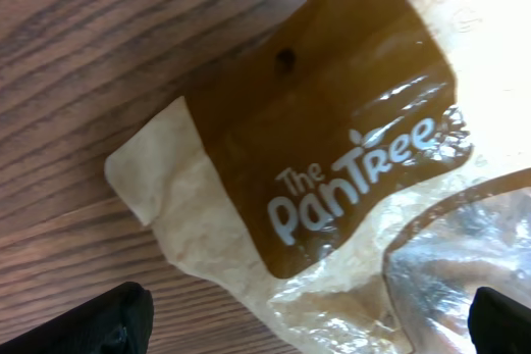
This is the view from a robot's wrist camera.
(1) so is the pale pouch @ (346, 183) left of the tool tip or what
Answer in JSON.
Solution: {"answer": false}
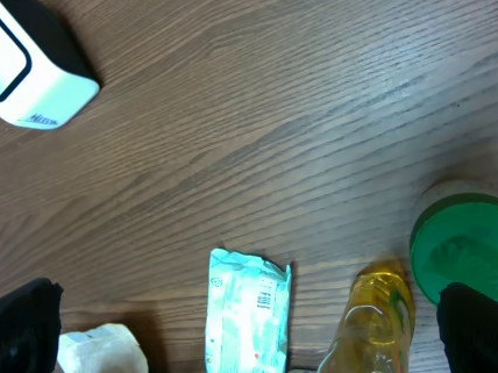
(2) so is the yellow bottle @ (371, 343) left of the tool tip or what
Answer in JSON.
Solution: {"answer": false}
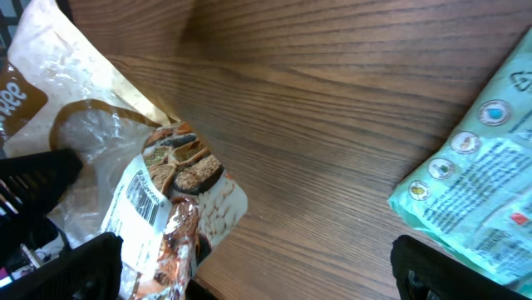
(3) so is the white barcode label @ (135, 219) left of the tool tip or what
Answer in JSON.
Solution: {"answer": true}
